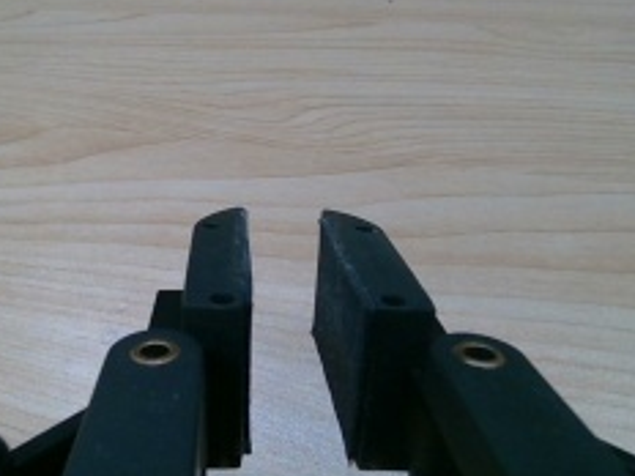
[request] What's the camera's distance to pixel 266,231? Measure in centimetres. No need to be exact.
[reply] Roughly 18 centimetres
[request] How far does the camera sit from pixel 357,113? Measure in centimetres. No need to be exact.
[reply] Roughly 22 centimetres
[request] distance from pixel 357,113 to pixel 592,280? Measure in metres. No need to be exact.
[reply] Roughly 0.10 metres
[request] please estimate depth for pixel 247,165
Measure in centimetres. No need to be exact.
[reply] Roughly 20 centimetres
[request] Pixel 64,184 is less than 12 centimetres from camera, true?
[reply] No
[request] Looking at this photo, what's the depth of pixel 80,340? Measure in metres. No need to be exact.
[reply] Roughly 0.15 metres
